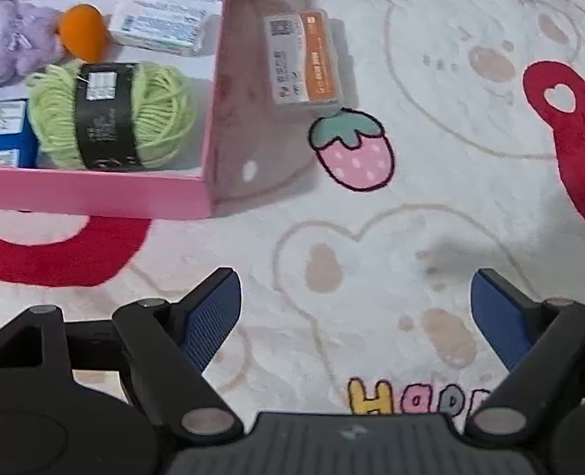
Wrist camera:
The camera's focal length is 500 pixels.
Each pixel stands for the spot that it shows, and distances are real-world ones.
point column 271, row 46 → point column 425, row 151 length:
0.15 m
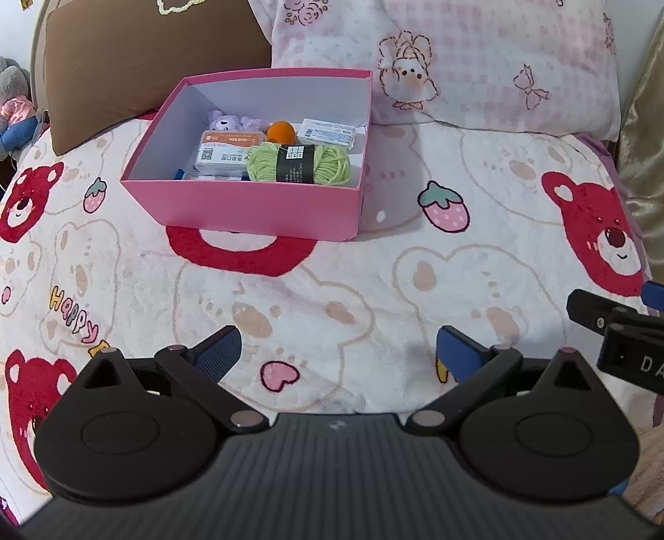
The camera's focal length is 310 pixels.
point column 286, row 27 → point column 425, row 275 length:
0.40 m
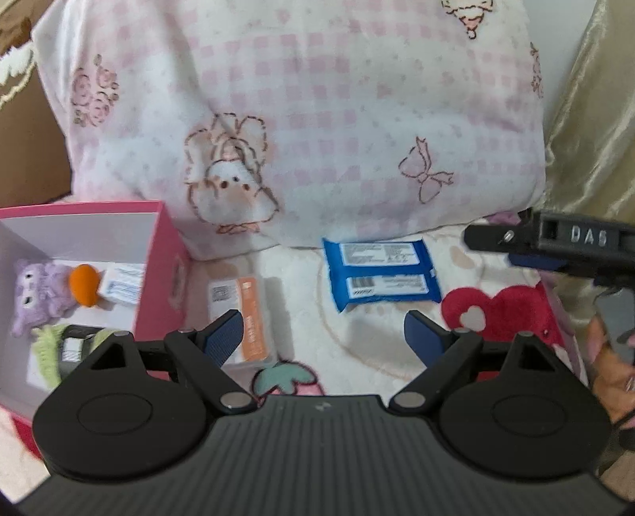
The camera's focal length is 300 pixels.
point column 381, row 391 → point column 533, row 329 length:
0.22 m
